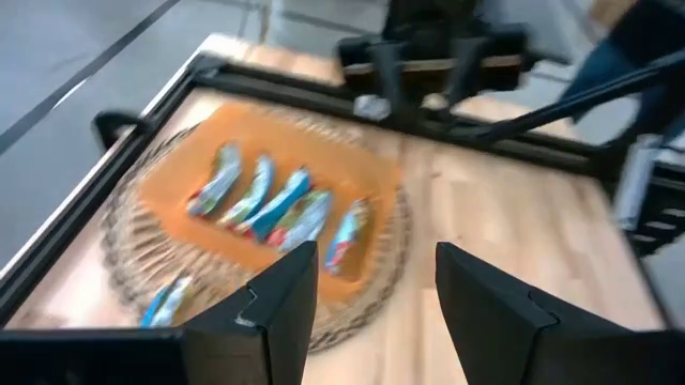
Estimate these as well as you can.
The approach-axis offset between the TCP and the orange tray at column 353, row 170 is 37 centimetres.
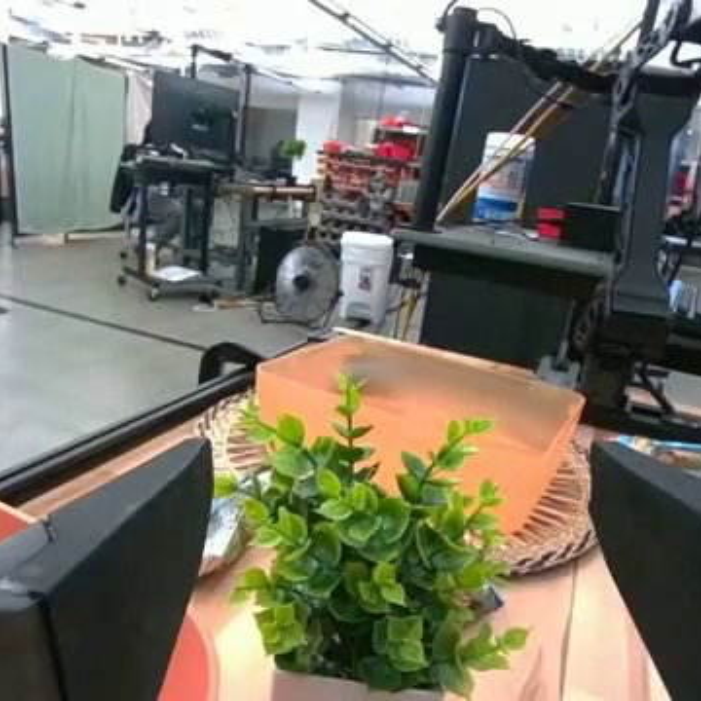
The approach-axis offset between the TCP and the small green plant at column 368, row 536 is 9 centimetres.
